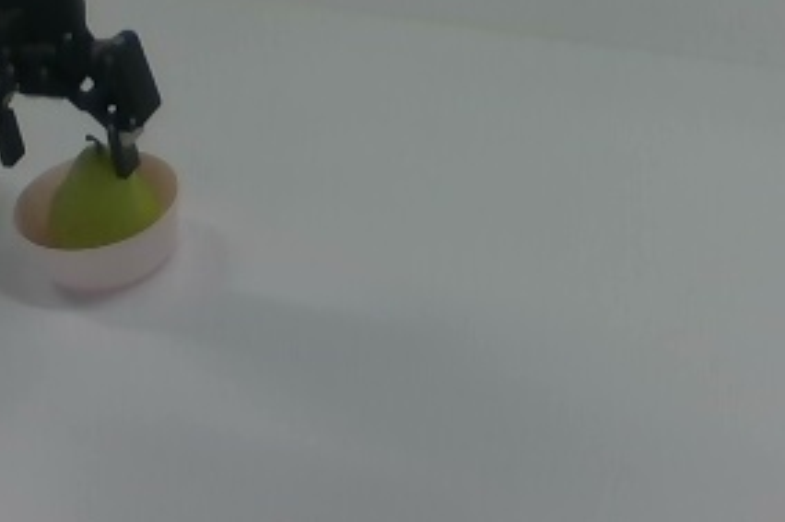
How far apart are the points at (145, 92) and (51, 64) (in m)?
0.064
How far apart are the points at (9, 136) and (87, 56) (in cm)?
11.3
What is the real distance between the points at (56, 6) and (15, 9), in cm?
2.7
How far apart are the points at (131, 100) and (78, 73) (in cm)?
4.0
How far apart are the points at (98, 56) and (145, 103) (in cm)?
4.5
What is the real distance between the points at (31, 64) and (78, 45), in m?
0.041
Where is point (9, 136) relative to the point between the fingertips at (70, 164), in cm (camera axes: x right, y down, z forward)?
-4.3, -1.9, 0.6
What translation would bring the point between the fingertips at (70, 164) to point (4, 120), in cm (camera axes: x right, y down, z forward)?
-4.6, -3.0, -0.1
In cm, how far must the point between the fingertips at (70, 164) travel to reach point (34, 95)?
6.3
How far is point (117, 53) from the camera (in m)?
1.072
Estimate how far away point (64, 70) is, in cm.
109.5
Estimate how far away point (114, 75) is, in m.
1.080
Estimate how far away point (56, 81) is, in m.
1.094
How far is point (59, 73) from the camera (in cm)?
109.3
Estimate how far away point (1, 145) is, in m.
1.156
